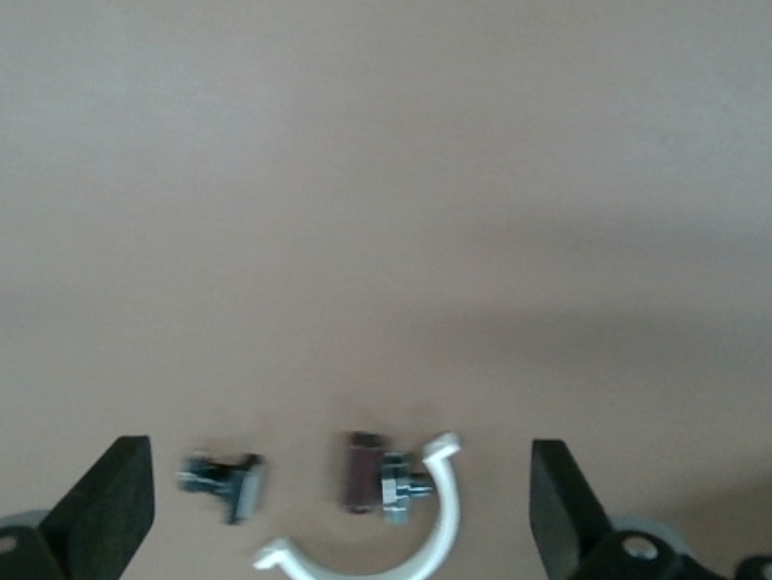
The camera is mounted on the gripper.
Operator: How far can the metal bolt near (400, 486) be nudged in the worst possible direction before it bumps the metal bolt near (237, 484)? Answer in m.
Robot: 0.10
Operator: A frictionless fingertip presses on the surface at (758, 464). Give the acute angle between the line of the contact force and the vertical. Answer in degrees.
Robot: 0
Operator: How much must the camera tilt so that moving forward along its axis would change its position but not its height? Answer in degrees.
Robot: 78
